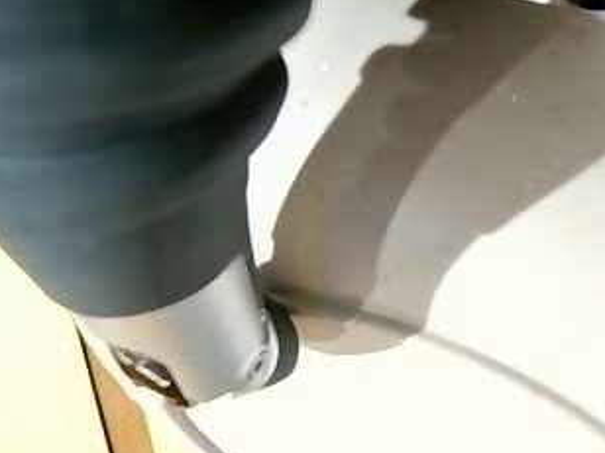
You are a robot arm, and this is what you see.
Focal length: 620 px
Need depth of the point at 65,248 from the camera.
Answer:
68 mm
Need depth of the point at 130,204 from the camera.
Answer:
63 mm
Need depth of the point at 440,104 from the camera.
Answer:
108 mm
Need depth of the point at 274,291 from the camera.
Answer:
121 mm
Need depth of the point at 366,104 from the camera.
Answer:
113 mm
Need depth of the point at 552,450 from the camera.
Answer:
113 mm
